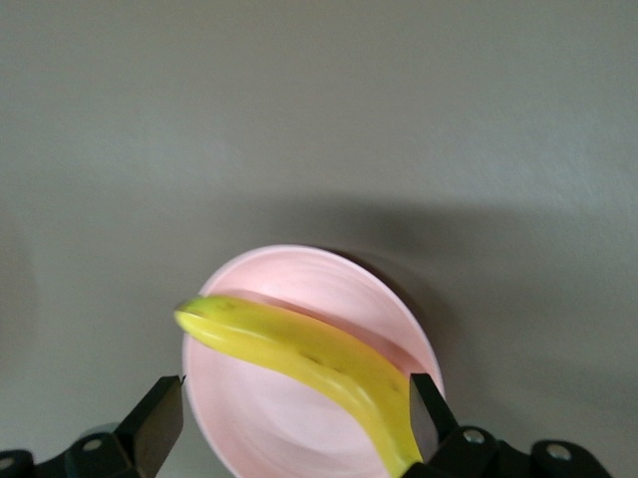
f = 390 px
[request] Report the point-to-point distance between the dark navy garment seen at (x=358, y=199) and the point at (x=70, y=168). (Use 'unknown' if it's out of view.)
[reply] unknown
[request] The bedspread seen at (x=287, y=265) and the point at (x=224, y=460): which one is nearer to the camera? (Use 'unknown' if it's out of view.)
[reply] unknown
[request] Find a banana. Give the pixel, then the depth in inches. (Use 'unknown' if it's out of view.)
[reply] (x=299, y=350), 10.1 in
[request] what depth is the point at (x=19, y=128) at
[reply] Approx. 15.7 in
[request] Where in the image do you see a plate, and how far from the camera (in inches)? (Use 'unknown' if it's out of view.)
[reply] (x=299, y=275), 10.9 in
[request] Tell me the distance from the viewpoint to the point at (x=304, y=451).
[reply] Approx. 11.5 in
